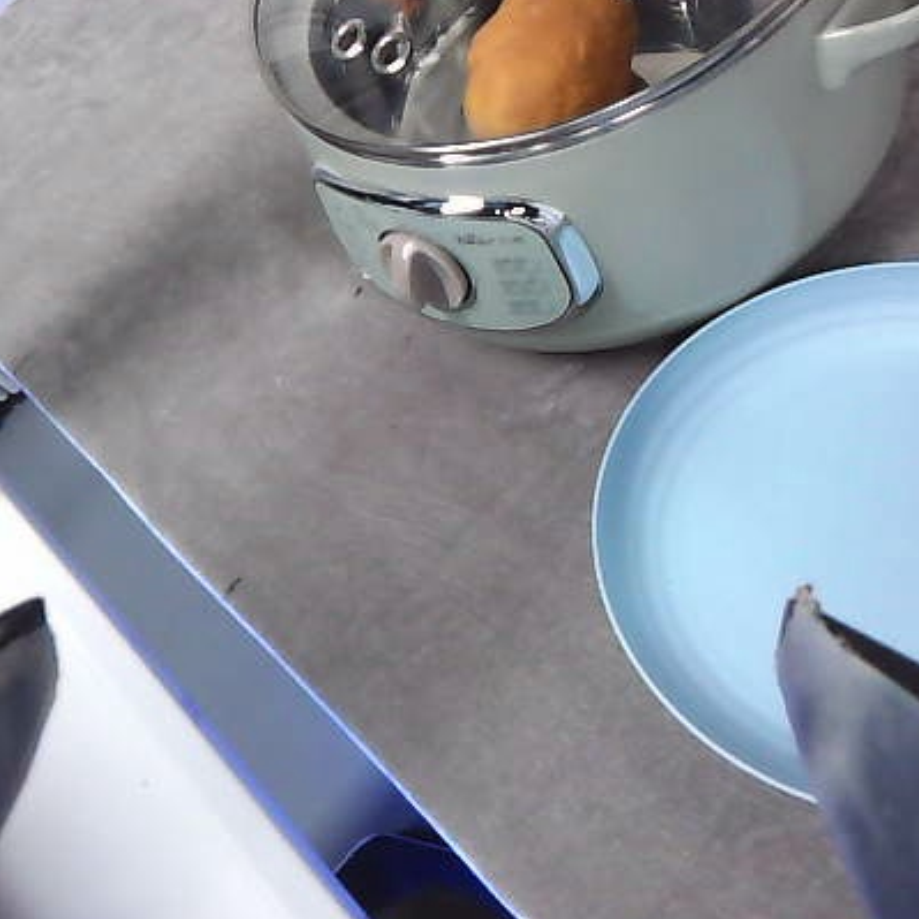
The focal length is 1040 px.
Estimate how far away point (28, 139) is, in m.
0.710
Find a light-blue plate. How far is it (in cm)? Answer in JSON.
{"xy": [906, 438], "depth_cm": 37.6}
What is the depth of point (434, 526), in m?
0.438
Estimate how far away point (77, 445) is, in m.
0.542
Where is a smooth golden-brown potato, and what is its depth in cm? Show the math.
Location: (549, 58)
Edge pixels: (468, 74), (634, 19)
Span in the image = √((634 − 468)² + (74 − 19)²) = 175 px
Actual span ≈ 6.9 cm
Depth = focal length × actual span / span in the image = 1040 × 6.9 / 175 = 41.0 cm
